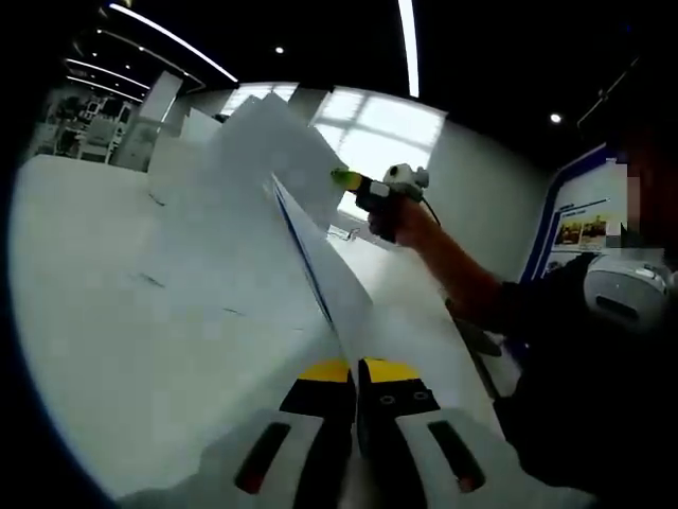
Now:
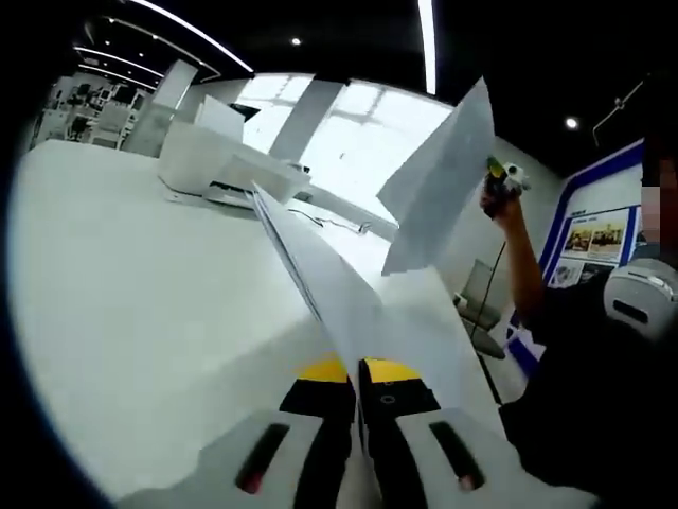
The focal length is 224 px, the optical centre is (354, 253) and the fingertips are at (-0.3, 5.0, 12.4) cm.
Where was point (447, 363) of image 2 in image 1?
[444, 363]
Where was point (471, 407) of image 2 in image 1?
[470, 407]
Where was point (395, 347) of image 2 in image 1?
[394, 347]
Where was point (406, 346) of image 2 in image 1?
[403, 350]
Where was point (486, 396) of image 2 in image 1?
[482, 394]
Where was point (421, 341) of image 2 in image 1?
[417, 345]
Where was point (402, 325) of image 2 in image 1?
[399, 326]
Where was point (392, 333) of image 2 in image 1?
[390, 334]
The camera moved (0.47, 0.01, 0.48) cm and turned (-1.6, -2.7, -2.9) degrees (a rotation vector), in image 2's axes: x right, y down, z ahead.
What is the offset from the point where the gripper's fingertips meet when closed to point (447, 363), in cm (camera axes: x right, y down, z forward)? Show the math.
Same point in image 1: (444, 363)
Lens distortion: too large to triangulate
Estimated depth: about 24.4 cm
Right of the camera: about 11.9 cm
Down from the camera: about 14.1 cm
From the fingertips = (right, down, depth) - fingertips = (11.9, 14.1, 24.4) - (-0.3, 5.0, 12.4) = (12.2, 9.1, 12.0) cm
Between the fingers? no
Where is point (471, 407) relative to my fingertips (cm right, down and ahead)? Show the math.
Same point in image 1: (470, 407)
Lens distortion: too large to triangulate
Estimated depth: about 15.5 cm
Right of the camera: about 11.3 cm
Down from the camera: about 14.9 cm
From the fingertips = (right, down, depth) - fingertips = (11.3, 14.9, 15.5) - (-0.3, 5.0, 12.4) = (11.6, 9.9, 3.1) cm
Between the fingers? no
